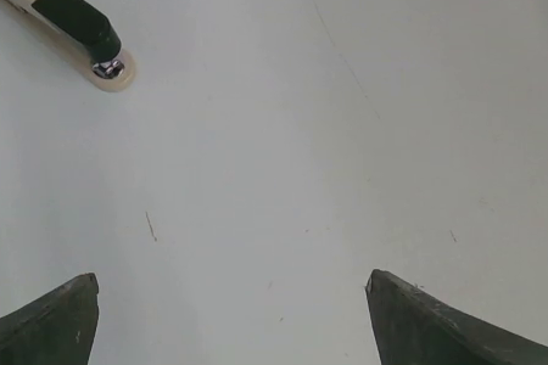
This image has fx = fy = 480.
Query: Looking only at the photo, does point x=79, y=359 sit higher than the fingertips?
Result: No.
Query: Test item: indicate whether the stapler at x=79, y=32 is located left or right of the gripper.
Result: Left.
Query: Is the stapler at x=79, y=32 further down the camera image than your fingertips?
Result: No.
